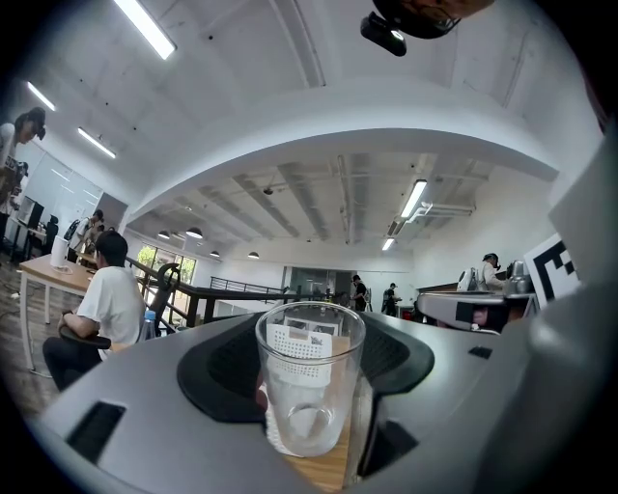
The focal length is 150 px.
From the lens, the point at 265,251 is about 23 ft away.
From the lens, the point at 290,220 is about 19 ft away.
From the lens, the point at 347,120 is about 3 ft away.
From the lens, the point at 439,230 is about 12 ft away.
From the lens, the point at 391,205 is about 12 ft away.
From the lens, the point at 295,216 is about 18 ft away.
Measured from the camera, the point at 320,180 is 11 ft away.
Taking depth into account, the point at 320,180 and the point at 439,230 are 13 ft apart.
